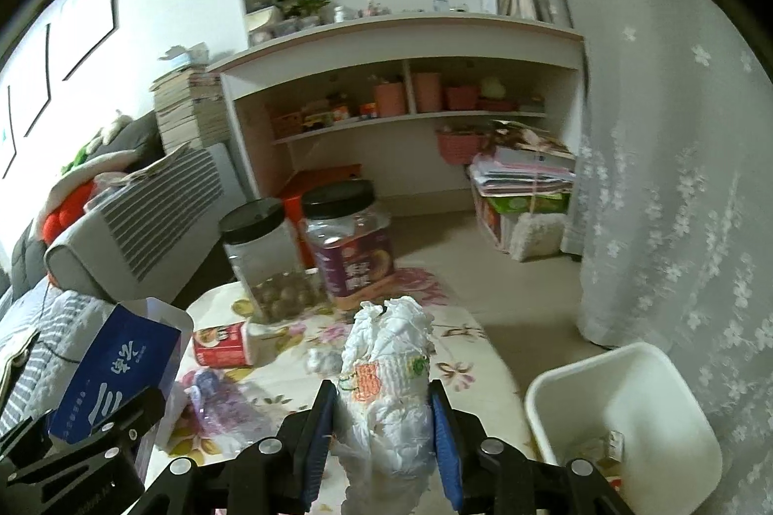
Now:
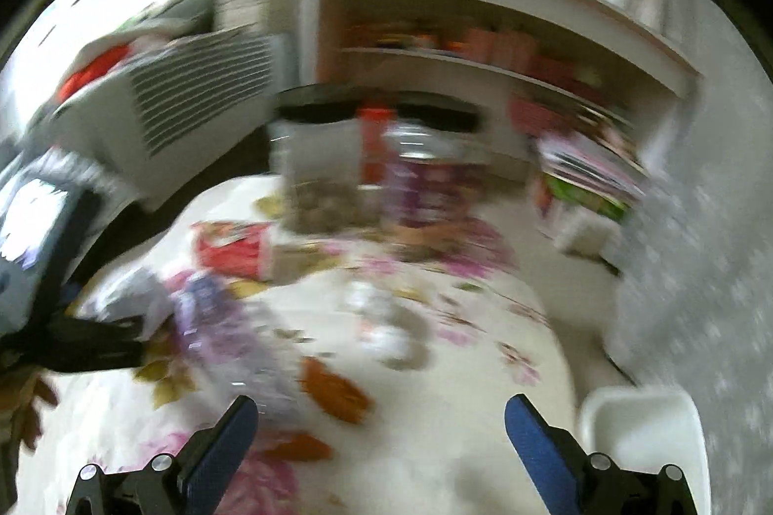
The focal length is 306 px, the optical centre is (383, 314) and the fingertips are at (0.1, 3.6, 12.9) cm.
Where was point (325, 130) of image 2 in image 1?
[263, 241]
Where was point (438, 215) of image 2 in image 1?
[359, 280]
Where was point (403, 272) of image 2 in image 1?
[347, 332]
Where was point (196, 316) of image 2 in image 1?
[206, 401]
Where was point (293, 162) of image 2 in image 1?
[245, 275]
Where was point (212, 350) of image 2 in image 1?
[222, 423]
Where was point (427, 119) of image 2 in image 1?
[325, 212]
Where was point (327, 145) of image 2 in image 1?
[271, 250]
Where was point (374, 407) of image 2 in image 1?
[343, 438]
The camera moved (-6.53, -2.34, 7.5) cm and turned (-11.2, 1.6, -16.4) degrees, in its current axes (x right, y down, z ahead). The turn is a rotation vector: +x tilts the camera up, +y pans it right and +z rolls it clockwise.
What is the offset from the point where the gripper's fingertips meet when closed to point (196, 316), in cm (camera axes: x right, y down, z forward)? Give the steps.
Match in image 1: (206, 401)
Lens distortion: too large to triangulate
Depth ~ 19.5 cm
Right of the camera ~ -13.9 cm
Down from the camera ~ 0.2 cm
Offset = (right, down, depth) - fingertips = (-13.9, 0.2, 19.5) - (0.1, 3.6, 12.9) = (-14.0, -3.4, 6.6) cm
Between the fingers? no
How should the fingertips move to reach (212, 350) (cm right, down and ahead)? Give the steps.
Match in image 1: (222, 423)
Lens distortion: too large to triangulate
Depth ~ 20.3 cm
Right of the camera ~ -12.9 cm
Down from the camera ~ 2.7 cm
Offset = (right, down, depth) - fingertips = (-12.9, 2.7, 20.3) - (0.1, 3.6, 12.9) = (-13.0, -0.9, 7.4) cm
Between the fingers? no
